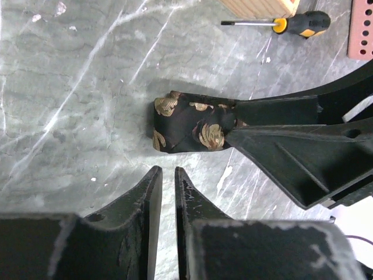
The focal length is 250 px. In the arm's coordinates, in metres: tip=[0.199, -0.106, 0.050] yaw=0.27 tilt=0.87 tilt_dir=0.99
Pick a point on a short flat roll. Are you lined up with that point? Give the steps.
Short flat roll: pixel (188, 122)
Spot straight below the gripper: (128, 149)
Offset right in the picture ~ 0.030 m
Offset up in the picture ~ 0.022 m
Picture right, in the arm's axes = (cos(yaw), sin(yaw)) = (cos(0.27), sin(0.27)) = (0.964, 0.267)
Picture up, in the arm's axes = (-sin(yaw), cos(yaw)) = (-0.267, 0.964)
Move = offset right * picture right + offset up * picture up = 0.030 * (0.964, 0.267) + 0.022 * (-0.267, 0.964) = (0.023, 0.029) m
New position = tip + move = (0.199, -0.106) + (0.023, 0.029) = (0.222, -0.077) m
Distance to move = sqrt(0.023**2 + 0.029**2) = 0.037 m
Lined up (within 0.02 m)? 0.037 >= 0.02, so no
